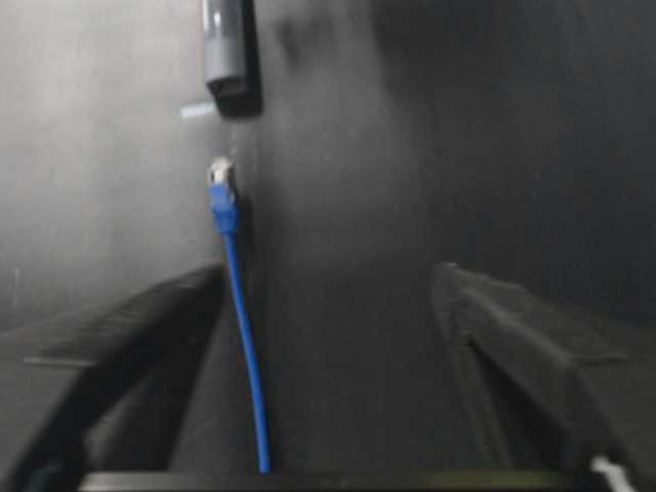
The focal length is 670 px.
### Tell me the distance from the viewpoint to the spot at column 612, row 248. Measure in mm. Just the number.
310

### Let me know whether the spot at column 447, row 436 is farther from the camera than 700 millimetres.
Nope.

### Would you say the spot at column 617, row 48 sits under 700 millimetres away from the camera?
Yep.

